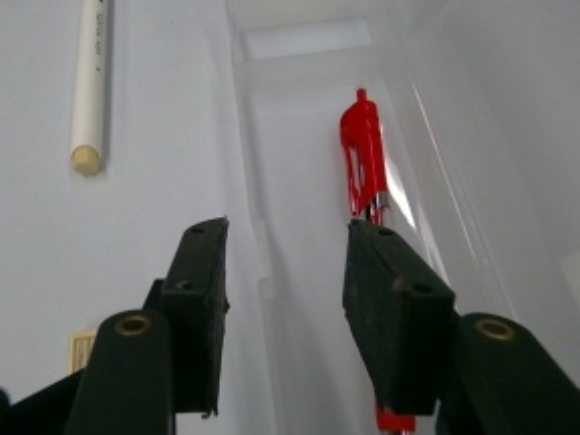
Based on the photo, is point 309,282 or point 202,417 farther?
point 309,282

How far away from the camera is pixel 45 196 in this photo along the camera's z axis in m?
0.18

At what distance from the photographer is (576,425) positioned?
0.165ft

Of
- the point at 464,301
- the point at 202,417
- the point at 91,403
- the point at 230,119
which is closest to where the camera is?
the point at 91,403

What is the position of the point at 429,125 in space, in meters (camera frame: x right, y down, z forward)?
(0.059, -0.039, 0.194)

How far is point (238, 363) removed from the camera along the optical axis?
0.15 meters

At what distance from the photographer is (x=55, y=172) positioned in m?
0.18

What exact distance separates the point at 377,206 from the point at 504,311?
0.184ft

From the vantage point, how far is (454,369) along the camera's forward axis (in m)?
0.07

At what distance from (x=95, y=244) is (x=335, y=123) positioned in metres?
0.11

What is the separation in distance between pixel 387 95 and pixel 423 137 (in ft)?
0.09

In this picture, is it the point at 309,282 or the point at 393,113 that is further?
the point at 393,113

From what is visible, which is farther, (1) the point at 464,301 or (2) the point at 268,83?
(2) the point at 268,83

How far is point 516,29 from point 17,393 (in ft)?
0.87

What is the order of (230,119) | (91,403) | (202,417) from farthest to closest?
(230,119)
(202,417)
(91,403)

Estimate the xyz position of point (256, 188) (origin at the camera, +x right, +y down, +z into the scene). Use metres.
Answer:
(-0.014, -0.012, 0.180)

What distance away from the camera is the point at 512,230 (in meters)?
0.17

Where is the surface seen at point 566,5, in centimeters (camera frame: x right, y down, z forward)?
(13.3, -10.3, 22.7)

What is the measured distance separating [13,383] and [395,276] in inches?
5.67

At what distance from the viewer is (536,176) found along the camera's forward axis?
0.18 m

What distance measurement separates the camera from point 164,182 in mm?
180

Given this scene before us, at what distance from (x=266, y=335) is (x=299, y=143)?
0.269ft

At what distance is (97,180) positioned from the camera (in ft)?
0.59
